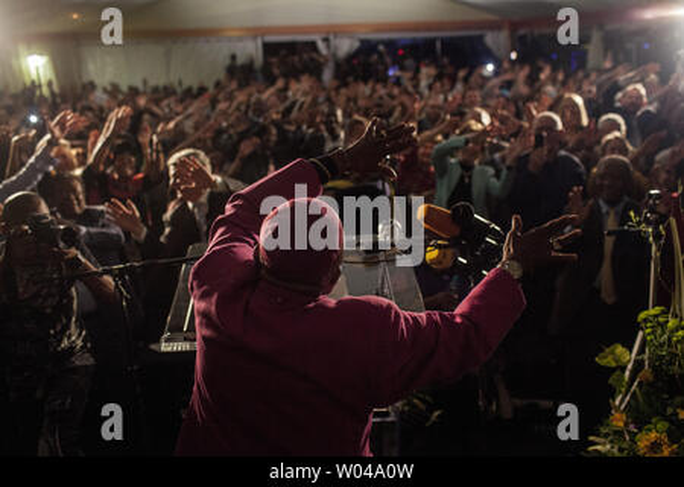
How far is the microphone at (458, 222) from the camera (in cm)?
162.4
